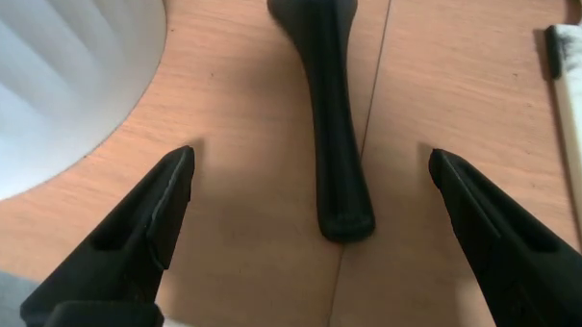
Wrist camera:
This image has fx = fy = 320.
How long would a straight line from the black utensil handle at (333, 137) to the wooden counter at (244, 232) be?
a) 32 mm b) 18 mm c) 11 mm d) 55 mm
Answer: d) 55 mm
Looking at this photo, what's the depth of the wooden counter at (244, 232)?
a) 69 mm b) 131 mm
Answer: b) 131 mm
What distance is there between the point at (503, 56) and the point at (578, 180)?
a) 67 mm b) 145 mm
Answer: a) 67 mm
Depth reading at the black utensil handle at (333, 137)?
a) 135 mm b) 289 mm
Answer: a) 135 mm
